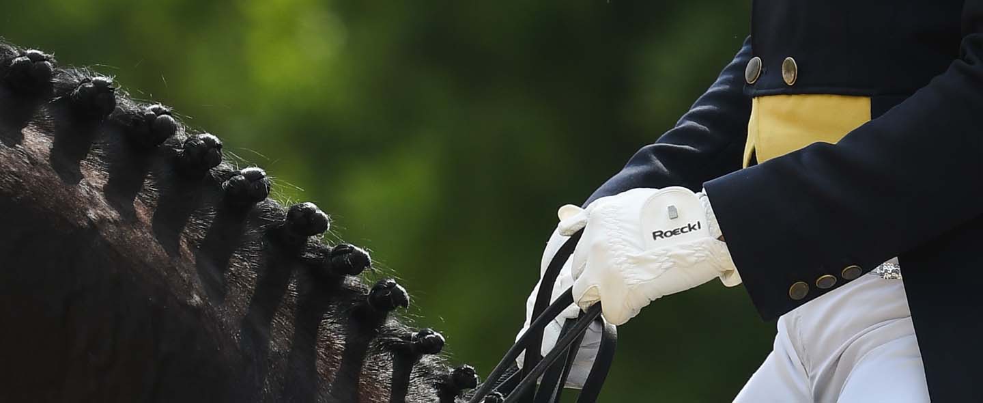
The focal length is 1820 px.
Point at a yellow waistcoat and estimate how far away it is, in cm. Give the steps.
Position in the image: (800, 122)
Edge pixels: (747, 134), (869, 105)
Span in the image = √((869 − 747)² + (134 − 105)²) = 125 px
True span ≈ 9.8 cm
Depth = focal length × true span ÷ span in the image = 1820 × 9.8 ÷ 125 = 142.7 cm
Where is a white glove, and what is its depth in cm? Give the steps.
Position in the image: (644, 250)
Edge pixels: (573, 261), (721, 236)
Span in the image = √((721 − 573)² + (261 − 236)²) = 150 px
True span ≈ 11.3 cm
Depth = focal length × true span ÷ span in the image = 1820 × 11.3 ÷ 150 = 137.1 cm
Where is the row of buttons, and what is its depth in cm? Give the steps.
Position in the image: (823, 282)
Edge pixels: (788, 294), (860, 270)
Span in the image = √((860 − 788)² + (294 − 270)²) = 76 px
True span ≈ 5.6 cm
Depth = focal length × true span ÷ span in the image = 1820 × 5.6 ÷ 76 = 134.1 cm
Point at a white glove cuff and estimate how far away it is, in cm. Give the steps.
Position in the image: (723, 246)
Edge pixels: (703, 190), (734, 285)
Span in the image = √((734 − 703)² + (285 − 190)²) = 100 px
True span ≈ 7.6 cm
Depth = focal length × true span ÷ span in the image = 1820 × 7.6 ÷ 100 = 138.3 cm
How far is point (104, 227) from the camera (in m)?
1.26
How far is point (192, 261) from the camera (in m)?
1.30
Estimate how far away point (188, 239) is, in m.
1.31
